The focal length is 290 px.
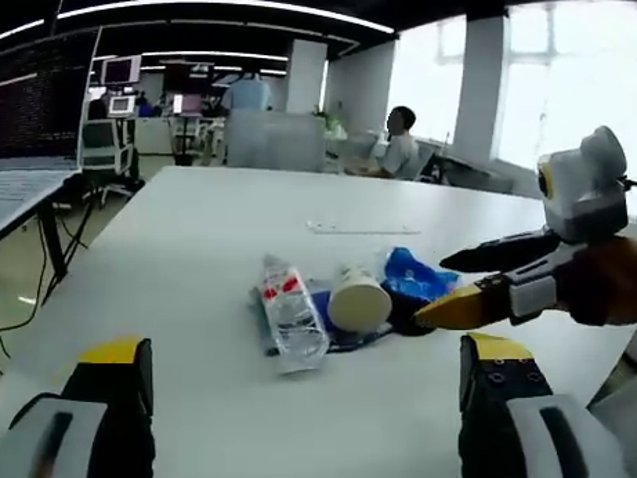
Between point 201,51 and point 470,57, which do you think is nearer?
point 470,57

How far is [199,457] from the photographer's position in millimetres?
175

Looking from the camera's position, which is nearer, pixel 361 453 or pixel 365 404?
pixel 361 453

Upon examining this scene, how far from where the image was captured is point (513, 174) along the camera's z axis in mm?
2334

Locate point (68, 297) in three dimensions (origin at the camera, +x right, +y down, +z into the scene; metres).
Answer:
(-0.343, 0.090, 0.291)

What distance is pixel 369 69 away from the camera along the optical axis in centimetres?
471.3

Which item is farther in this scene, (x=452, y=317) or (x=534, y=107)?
(x=534, y=107)

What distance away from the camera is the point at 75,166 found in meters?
0.327

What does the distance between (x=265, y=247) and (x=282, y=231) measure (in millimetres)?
87

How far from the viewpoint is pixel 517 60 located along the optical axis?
80.59 inches

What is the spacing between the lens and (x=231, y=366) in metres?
0.278

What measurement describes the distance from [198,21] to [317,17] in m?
2.080

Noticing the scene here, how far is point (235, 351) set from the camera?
300 mm

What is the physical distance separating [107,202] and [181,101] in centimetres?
146.3

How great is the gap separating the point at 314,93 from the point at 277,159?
4515 millimetres

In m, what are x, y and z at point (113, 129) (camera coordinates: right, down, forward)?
(-1.799, -0.948, 1.990)

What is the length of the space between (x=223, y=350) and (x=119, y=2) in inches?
179.45

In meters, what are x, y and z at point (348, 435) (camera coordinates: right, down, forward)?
(0.031, 0.179, 0.222)

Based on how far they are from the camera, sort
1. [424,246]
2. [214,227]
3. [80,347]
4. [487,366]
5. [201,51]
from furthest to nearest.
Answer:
[201,51] > [424,246] > [214,227] > [80,347] > [487,366]

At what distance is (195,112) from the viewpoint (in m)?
3.047

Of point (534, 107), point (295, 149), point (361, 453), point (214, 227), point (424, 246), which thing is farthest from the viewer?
point (534, 107)

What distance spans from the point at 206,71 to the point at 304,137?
2.385m

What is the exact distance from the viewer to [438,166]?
2.763 meters
